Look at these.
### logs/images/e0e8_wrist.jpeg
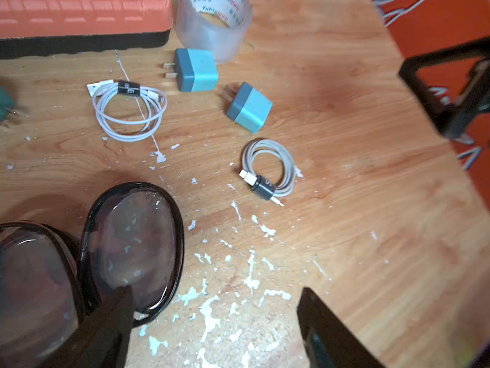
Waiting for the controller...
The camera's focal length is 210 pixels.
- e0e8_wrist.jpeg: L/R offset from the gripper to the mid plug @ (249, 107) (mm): right by 38
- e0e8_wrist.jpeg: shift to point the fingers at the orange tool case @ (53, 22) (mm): left by 147; up by 120
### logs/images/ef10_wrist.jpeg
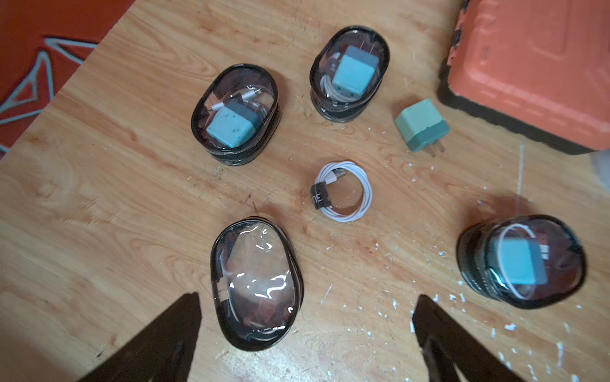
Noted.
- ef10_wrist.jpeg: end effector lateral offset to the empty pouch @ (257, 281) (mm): left by 53
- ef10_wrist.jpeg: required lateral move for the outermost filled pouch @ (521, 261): right
